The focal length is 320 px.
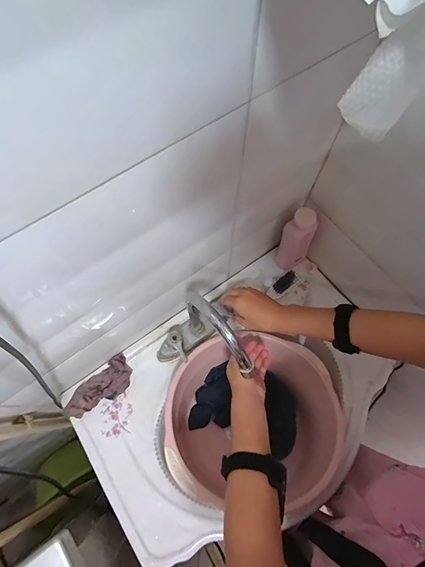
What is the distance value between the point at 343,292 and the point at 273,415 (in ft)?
1.036

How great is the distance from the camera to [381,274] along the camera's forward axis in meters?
0.577

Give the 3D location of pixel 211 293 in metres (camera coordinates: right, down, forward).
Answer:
(-0.003, 0.021, 0.692)

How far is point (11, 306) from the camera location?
0.504 metres

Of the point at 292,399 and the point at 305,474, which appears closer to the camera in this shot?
the point at 305,474

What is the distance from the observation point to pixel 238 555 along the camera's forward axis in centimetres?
30.4

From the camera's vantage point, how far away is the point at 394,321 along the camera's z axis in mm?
394

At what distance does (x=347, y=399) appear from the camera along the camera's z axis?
25.29 inches

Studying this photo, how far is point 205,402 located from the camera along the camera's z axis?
664 millimetres

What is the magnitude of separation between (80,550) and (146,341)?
0.343 meters

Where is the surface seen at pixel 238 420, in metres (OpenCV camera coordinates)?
(0.036, 0.194, 0.448)

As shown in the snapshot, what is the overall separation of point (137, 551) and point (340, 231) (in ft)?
2.207

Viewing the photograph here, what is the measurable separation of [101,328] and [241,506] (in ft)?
1.296

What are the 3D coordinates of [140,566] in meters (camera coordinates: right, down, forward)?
(-0.121, 0.479, 0.534)

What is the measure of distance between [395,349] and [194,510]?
1.465 ft

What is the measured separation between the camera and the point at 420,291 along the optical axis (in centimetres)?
51.9

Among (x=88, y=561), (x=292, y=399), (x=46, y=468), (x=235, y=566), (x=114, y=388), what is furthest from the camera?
(x=46, y=468)

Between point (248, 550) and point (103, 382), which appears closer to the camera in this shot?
point (248, 550)

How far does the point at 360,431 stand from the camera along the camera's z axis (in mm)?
615

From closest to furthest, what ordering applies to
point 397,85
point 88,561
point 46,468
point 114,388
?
point 397,85 → point 88,561 → point 114,388 → point 46,468

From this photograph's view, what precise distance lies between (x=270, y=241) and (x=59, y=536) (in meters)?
0.604

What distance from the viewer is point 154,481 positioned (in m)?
0.579
